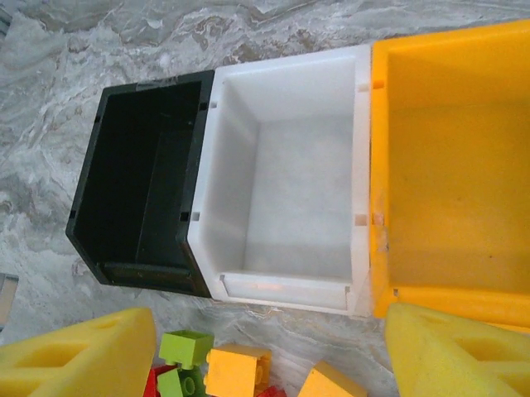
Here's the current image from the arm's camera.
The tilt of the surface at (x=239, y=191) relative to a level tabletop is 88°.
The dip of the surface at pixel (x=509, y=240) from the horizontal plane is 1°.
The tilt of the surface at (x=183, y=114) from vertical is 0°.
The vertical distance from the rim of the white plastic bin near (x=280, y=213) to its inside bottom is 8 cm.
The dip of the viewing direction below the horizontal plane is 64°.
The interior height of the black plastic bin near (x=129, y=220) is 8 cm.
